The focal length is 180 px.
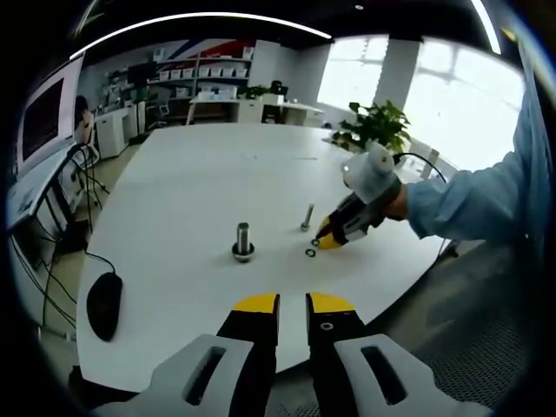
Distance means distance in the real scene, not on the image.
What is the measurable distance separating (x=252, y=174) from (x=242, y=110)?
2.567 m

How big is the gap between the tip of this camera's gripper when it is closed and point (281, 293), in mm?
148

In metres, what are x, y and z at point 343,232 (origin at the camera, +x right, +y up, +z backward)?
(0.091, -0.036, -0.302)

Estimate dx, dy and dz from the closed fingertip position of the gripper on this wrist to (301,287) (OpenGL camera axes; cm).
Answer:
(2.1, -6.7, -14.5)

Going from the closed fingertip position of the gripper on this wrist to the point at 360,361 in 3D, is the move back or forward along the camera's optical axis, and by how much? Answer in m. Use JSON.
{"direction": "back", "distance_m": 0.079}

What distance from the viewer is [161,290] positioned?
20.5 centimetres

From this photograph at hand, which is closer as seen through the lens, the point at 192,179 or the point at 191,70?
the point at 192,179

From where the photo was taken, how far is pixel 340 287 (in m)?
0.277

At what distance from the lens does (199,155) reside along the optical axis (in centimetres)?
58.0

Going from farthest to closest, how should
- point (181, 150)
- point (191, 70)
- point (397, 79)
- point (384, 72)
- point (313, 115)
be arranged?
point (191, 70)
point (313, 115)
point (384, 72)
point (397, 79)
point (181, 150)

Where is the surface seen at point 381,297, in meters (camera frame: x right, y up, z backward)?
(0.161, -0.151, -0.268)

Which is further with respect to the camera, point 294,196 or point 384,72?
point 384,72

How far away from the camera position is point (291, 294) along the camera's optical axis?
255 millimetres

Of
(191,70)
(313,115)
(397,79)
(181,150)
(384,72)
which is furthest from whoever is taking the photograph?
(191,70)

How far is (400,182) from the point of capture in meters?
0.234

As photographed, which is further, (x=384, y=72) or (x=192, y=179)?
(x=384, y=72)

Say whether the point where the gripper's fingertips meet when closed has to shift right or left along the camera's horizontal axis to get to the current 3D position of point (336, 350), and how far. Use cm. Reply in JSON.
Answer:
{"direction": "right", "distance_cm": 2.0}

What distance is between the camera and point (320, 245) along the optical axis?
0.328m

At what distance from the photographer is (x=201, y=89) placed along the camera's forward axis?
145.84 inches

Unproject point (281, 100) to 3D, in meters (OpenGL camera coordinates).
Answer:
(-0.141, 1.931, -2.786)

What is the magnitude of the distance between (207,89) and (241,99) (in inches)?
84.88

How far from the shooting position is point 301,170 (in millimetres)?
606

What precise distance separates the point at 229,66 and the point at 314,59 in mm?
2238

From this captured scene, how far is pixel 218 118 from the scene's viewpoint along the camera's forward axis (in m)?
3.978

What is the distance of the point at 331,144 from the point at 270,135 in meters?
0.348

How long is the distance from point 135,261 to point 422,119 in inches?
113.86

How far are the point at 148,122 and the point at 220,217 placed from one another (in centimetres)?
489.3
